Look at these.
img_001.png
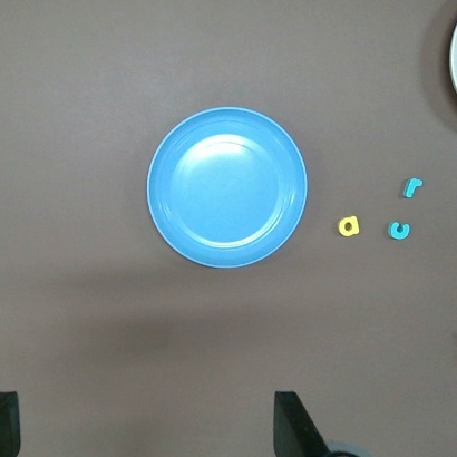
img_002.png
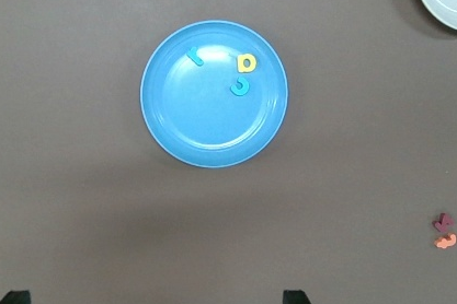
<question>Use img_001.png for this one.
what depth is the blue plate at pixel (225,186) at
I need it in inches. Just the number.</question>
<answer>21.6</answer>
